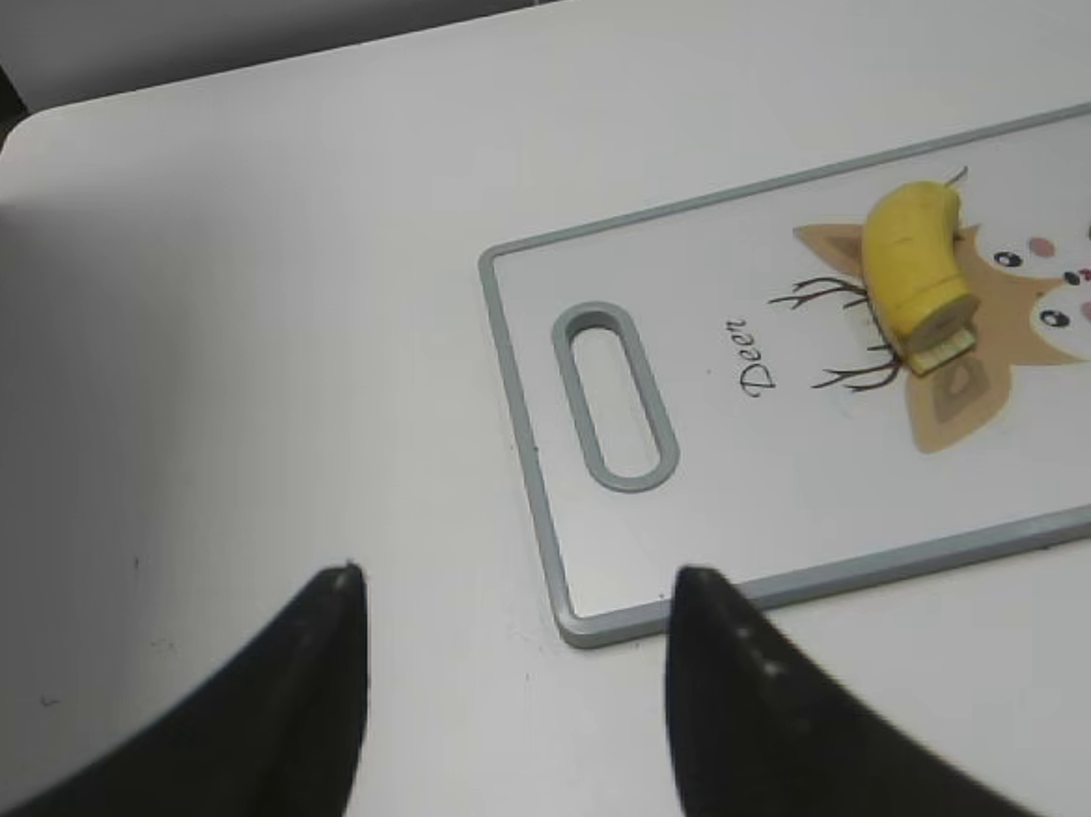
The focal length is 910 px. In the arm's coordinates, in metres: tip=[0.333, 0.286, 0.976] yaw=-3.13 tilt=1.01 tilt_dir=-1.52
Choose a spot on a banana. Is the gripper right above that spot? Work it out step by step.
Banana: pixel (924, 299)
Where the gripper would land: below the image
Gap right in the image ≈ 0.162 m
Gap up in the image ≈ 0.217 m
Image right, in the arm's axes = (cos(yaw), sin(yaw)) = (cos(-3.13), sin(-3.13)) = (-1.000, -0.012)
Image up, in the arm's axes = (-sin(yaw), cos(yaw)) = (0.012, -1.000)
Move = gap right × image right + gap up × image up = 0.162 × (-1.000, -0.012) + 0.217 × (0.012, -1.000) = (-0.159, -0.219) m
Goal = tip + move = (0.333, 0.286) + (-0.159, -0.219) = (0.174, 0.067) m
Distance to move = √((-0.159)² + (-0.219)²) = 0.271 m
Lined up (within 0.02 m)? 0.271 ≥ 0.02, so no
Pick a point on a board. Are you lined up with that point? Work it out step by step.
Board: pixel (802, 467)
Where the gripper would land: below the image
Gap right in the image ≈ 0.108 m
Gap up in the image ≈ 0.156 m
Image right, in the arm's axes = (cos(yaw), sin(yaw)) = (cos(-3.13), sin(-3.13)) = (-1.000, -0.012)
Image up, in the arm's axes = (-sin(yaw), cos(yaw)) = (0.012, -1.000)
Move = gap right × image right + gap up × image up = 0.108 × (-1.000, -0.012) + 0.156 × (0.012, -1.000) = (-0.106, -0.157) m
Goal = tip + move = (0.333, 0.286) + (-0.106, -0.157) = (0.227, 0.129) m
Distance to move = √((-0.106)² + (-0.157)²) = 0.189 m
Lined up (within 0.02 m)? 0.189 ≥ 0.02, so no
